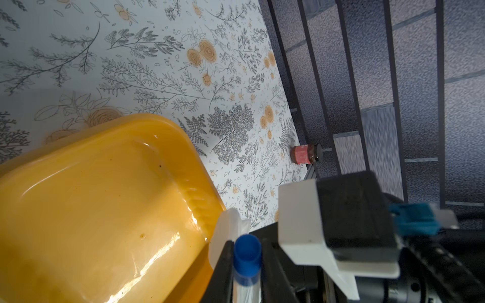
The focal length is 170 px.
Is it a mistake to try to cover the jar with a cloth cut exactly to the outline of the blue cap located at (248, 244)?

yes

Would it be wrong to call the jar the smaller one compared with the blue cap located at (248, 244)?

yes

